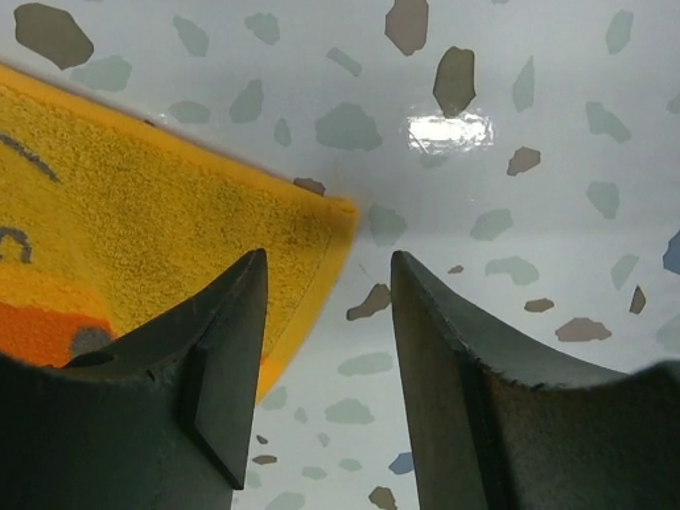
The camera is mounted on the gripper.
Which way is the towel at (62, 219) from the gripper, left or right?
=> left
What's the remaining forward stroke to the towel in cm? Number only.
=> 1.8
